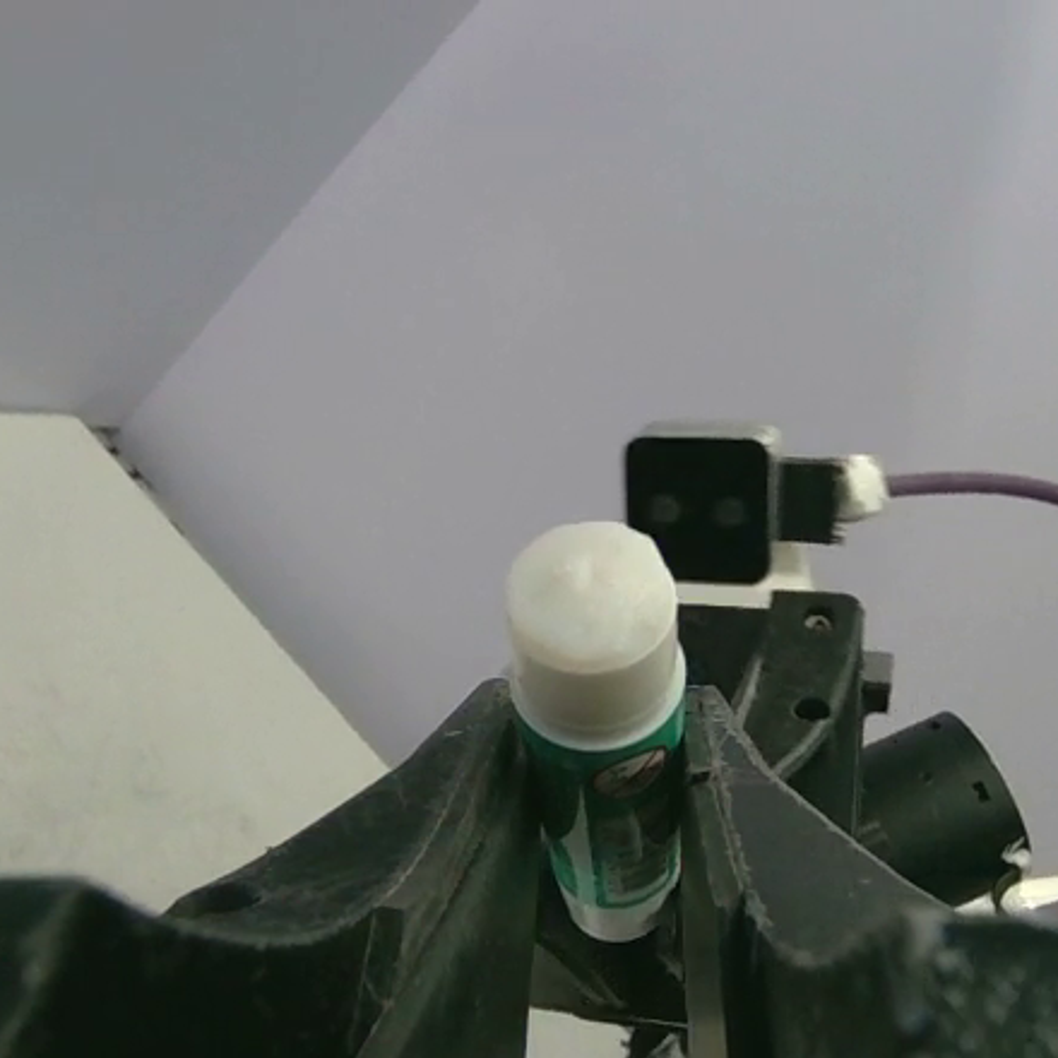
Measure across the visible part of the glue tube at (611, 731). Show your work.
Physical size ≈ 1.8 cm
Edges: (522, 735), (680, 729)
Size in the image = √((680 - 522)² + (735 - 729)²) = 158 px
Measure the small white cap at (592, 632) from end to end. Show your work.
Physical size ≈ 2.5 cm
Edges: (592, 522), (592, 746)
Size in the image = 746 - 522 = 224 px
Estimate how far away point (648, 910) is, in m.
0.15
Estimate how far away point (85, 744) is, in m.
0.63
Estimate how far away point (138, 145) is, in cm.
68.7
